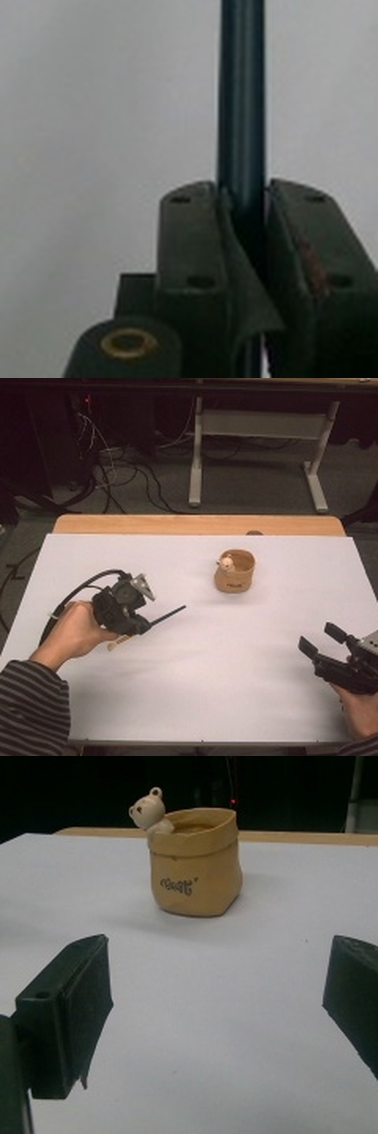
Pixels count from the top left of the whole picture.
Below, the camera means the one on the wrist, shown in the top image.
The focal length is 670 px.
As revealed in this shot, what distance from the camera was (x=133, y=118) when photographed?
188 millimetres

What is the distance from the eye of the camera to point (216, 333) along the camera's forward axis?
0.072 m

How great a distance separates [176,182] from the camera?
0.609ft

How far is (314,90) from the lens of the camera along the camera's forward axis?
189 mm

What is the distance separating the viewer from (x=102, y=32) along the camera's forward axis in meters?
0.192

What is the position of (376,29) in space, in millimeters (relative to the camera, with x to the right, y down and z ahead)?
(53, -45, 192)

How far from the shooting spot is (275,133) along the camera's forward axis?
18.8 centimetres

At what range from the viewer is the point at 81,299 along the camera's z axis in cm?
18.1

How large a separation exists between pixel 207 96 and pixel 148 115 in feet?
0.057

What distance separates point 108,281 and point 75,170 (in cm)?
3.2

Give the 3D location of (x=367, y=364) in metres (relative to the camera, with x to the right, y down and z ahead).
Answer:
(0.019, 0.019, 0.073)

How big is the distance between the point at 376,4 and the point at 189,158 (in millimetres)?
70

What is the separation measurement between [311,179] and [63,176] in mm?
69

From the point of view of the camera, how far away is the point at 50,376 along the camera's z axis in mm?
178
